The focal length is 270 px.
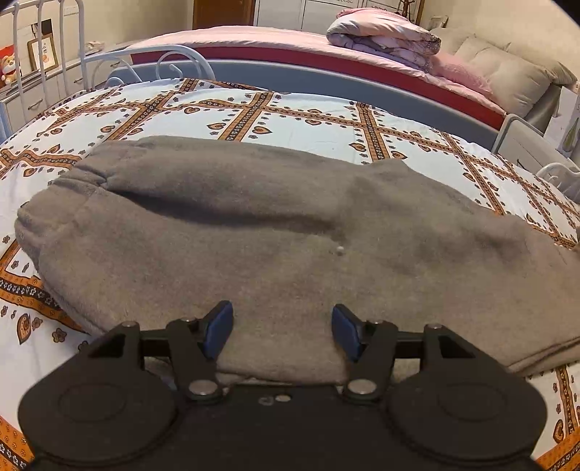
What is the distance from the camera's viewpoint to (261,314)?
0.155 metres

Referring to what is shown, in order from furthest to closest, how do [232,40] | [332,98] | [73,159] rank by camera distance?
[232,40] → [332,98] → [73,159]

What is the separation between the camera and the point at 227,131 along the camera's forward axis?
333 millimetres

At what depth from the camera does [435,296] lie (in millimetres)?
178

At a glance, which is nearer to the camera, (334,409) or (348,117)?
(334,409)

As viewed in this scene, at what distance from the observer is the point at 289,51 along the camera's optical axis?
0.883 m

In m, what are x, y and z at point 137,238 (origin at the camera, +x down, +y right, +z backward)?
(-0.005, -0.101, -0.166)

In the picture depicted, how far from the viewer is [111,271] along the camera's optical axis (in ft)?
0.475

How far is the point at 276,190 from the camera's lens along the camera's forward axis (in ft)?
0.682

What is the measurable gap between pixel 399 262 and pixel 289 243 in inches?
3.45

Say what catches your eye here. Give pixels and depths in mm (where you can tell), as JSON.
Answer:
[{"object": "pink cover", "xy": [254, 36]}, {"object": "patterned bedsheet", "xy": [290, 112], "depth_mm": 414}, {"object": "folded quilt", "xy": [384, 36], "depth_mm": 893}]

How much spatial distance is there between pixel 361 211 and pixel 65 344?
0.250 metres

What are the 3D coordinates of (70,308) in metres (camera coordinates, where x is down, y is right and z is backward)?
(0.038, -0.128, -0.122)

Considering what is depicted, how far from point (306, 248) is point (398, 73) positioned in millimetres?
1097

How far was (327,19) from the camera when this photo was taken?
256.7 centimetres

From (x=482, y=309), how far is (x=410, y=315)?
7.3cm

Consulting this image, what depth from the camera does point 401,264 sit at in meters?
0.196

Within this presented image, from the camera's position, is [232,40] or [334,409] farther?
[232,40]
